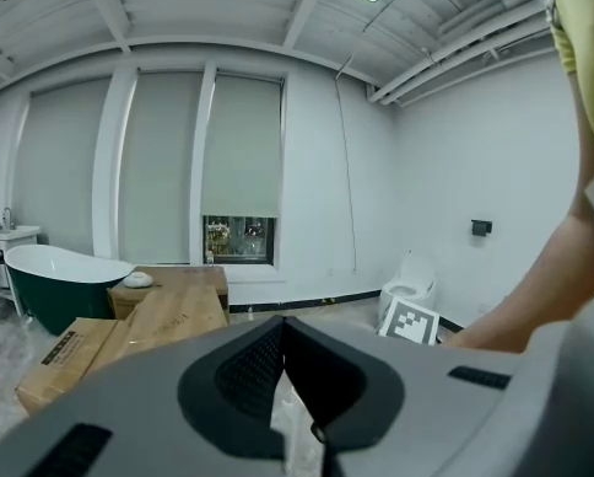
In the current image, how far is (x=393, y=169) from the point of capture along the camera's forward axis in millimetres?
2196

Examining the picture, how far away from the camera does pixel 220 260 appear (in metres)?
1.896

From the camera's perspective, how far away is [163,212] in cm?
150.1

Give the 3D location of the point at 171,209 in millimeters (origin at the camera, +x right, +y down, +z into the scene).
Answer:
(-1197, -269, 1524)

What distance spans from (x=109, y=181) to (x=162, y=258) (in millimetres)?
903

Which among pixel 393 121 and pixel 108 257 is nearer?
pixel 108 257

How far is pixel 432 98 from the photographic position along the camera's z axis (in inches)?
62.62

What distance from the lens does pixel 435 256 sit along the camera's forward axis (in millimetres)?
1781

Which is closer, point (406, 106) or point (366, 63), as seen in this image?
point (366, 63)

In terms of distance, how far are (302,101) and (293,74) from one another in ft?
1.140

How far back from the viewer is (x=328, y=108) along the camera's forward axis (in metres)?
1.790

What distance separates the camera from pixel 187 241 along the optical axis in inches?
63.85

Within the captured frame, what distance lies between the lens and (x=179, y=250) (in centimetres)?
160.6

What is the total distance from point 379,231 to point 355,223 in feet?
1.327

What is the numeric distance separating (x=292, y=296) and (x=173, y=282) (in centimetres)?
120.8

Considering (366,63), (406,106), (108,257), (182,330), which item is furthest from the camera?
(406,106)

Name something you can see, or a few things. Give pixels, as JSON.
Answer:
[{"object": "green tub", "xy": [71, 282]}]

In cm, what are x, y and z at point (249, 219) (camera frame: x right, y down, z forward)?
(-51.1, -20.6, 195.7)
